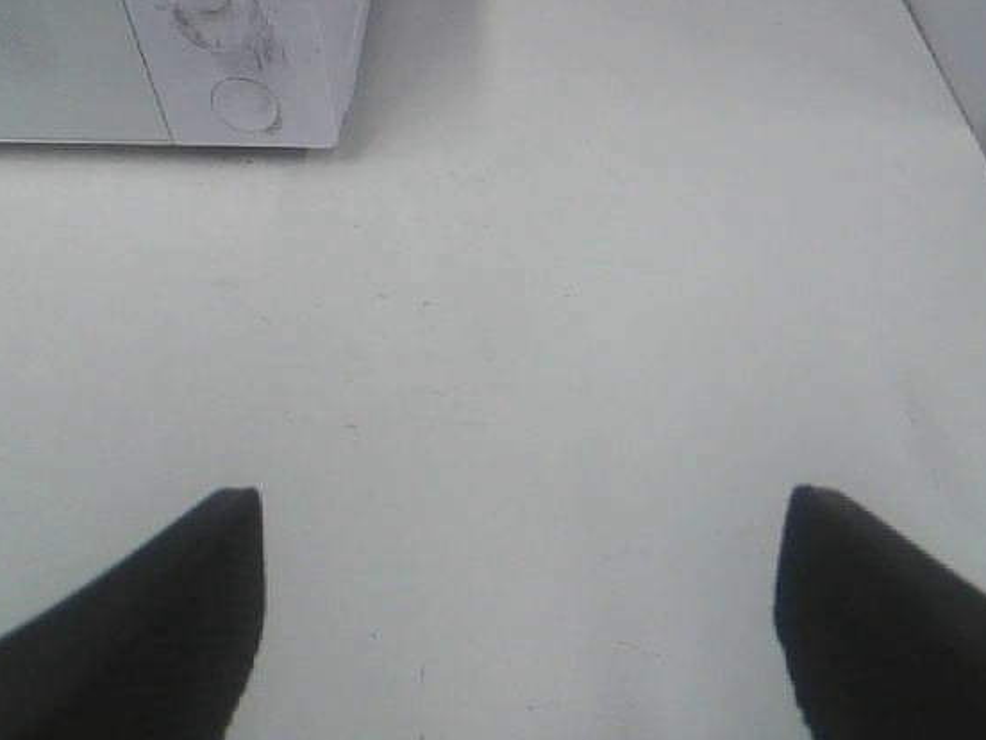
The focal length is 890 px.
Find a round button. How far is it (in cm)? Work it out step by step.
Position in the image: (245, 104)
Opposite edges: (213, 105), (277, 105)
Size in the image = 277 - 213 = 64 px
Physical size ≈ 3.4 cm
Distance = focal length · physical size / size in the image = 890 · 3.4 / 64 = 47.3 cm
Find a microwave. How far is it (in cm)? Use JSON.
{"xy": [102, 33], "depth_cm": 45.2}
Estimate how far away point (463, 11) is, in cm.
63.0
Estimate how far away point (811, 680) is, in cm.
11.1
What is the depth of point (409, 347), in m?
0.437
